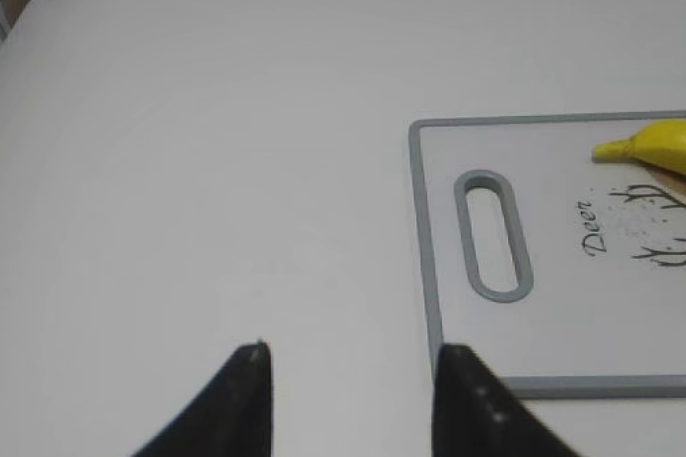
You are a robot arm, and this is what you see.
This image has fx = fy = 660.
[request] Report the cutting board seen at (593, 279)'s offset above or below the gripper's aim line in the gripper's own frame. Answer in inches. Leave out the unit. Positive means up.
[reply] -4.2
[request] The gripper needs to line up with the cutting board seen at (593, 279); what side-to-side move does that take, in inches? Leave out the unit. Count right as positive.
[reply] 6.0
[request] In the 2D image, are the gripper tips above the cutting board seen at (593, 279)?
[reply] no
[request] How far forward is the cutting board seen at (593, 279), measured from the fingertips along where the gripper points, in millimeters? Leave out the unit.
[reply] 270
